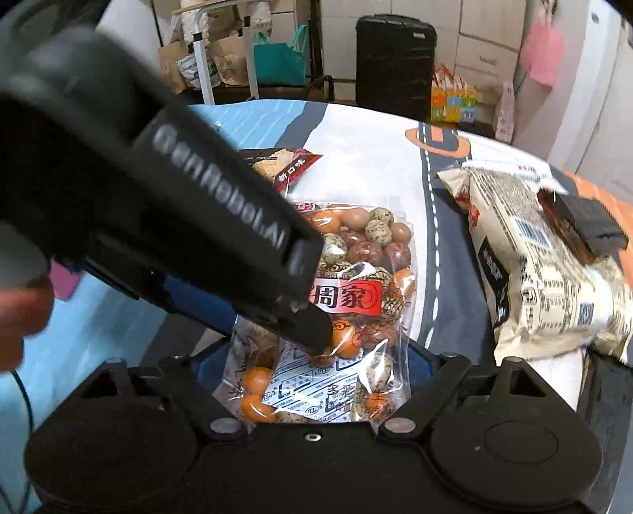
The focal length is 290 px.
In terms of depth, which comes first from the camera: the spot at pixel (x=162, y=39) or the spot at pixel (x=130, y=350)?
the spot at pixel (x=130, y=350)
What's the distance between the spot at pixel (x=561, y=209) and the spot at pixel (x=470, y=164)? No need to be exact.
Approximately 10cm.
How far off is the spot at pixel (x=470, y=164) from whoever took this picture? No need to be exact.
The depth is 22cm.
The spot at pixel (x=311, y=405) is how far from the camera? No need to be exact.
Roughly 12cm from the viewpoint.
